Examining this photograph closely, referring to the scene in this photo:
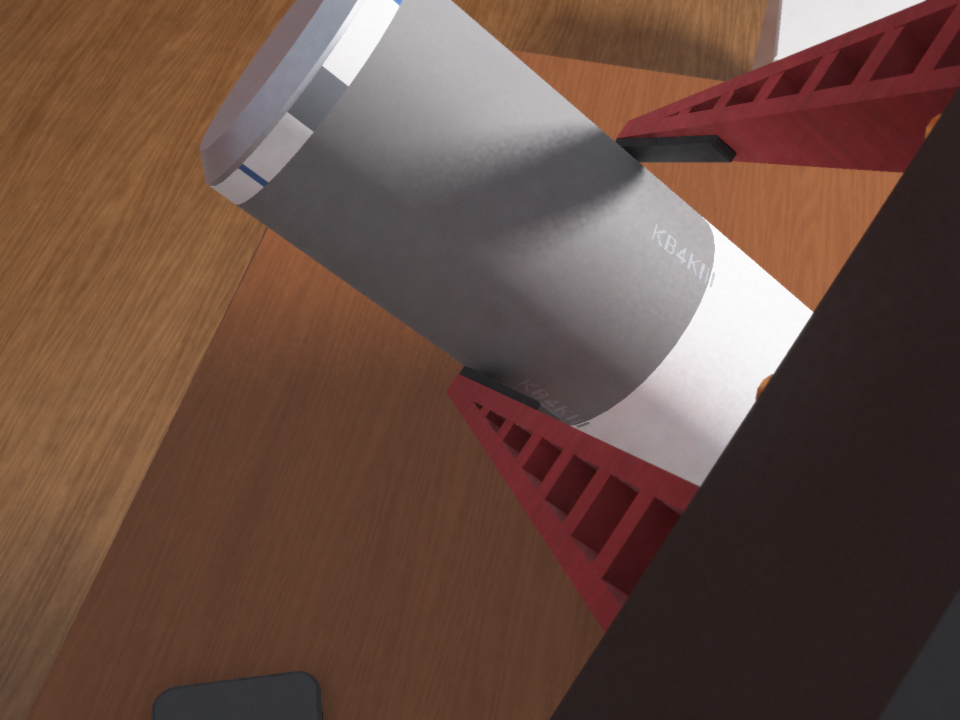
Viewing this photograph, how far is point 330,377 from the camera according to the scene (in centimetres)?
62.2

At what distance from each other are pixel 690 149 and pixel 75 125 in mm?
2076

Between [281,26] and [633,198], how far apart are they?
7.4 centimetres

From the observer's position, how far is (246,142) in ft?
0.61

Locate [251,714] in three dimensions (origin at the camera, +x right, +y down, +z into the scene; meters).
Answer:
(-0.099, 0.153, 0.494)

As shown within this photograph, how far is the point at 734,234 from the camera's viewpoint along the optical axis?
0.70 metres

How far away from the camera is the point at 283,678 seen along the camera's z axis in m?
0.50

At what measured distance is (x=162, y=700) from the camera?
49.7cm

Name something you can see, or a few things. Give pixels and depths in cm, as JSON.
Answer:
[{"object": "can", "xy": [500, 224], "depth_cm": 19.7}]

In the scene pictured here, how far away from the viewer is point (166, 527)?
1.841ft

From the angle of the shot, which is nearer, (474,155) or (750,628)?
(750,628)

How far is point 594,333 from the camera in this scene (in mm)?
208

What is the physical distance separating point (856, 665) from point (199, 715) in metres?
0.45

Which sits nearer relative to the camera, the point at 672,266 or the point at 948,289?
the point at 948,289

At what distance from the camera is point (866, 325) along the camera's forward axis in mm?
109

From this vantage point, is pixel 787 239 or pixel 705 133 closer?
pixel 705 133

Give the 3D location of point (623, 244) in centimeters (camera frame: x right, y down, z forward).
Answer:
(2.6, -2.1, 20.6)

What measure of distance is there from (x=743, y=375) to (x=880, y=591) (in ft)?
0.43
